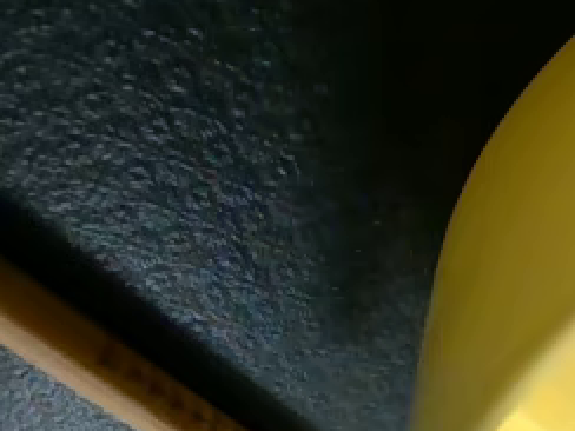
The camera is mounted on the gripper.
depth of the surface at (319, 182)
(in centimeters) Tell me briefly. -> From the lens, the surface at (319, 182) is about 9 centimeters away.
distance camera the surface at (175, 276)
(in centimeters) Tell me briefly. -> The camera is separated from the surface at (175, 276) by 10 centimeters.
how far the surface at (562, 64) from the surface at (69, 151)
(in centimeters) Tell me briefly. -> Taking depth into account, the surface at (562, 64) and the surface at (69, 151) are 5 centimeters apart.
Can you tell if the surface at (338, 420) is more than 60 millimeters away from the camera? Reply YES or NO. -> YES.
